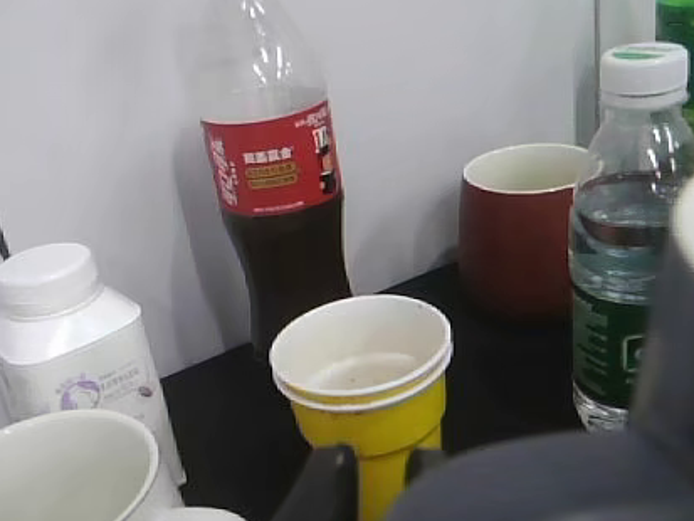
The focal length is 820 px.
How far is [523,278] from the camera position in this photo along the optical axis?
444mm

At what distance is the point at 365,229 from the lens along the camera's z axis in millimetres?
510

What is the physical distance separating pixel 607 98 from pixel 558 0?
25.3 centimetres

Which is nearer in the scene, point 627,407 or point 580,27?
point 627,407

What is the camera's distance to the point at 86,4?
1.295 feet

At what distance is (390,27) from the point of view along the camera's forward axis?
0.480 metres

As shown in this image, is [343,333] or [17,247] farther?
[17,247]

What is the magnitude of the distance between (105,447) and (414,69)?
30.2 centimetres

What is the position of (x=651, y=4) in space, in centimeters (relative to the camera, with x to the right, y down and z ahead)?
(21.3, -17.9, 58.5)

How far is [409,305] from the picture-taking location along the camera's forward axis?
0.331 m

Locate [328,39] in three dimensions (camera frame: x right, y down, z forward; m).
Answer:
(-0.010, -0.122, 0.462)

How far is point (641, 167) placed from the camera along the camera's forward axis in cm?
31.4

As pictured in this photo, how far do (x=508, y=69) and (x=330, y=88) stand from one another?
0.432ft

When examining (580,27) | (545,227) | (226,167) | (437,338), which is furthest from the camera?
(580,27)

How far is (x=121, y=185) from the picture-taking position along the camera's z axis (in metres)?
0.426

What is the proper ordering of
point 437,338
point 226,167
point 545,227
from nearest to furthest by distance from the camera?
point 437,338
point 226,167
point 545,227

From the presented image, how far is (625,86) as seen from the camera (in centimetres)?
30.4

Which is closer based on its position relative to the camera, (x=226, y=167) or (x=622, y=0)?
(x=226, y=167)

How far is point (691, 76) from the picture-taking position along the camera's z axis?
0.480 meters

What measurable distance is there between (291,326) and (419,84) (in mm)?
226

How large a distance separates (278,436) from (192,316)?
0.102m

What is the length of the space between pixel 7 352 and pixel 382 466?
6.02 inches

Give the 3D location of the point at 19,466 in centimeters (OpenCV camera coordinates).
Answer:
(-11.5, 7.2, 29.1)
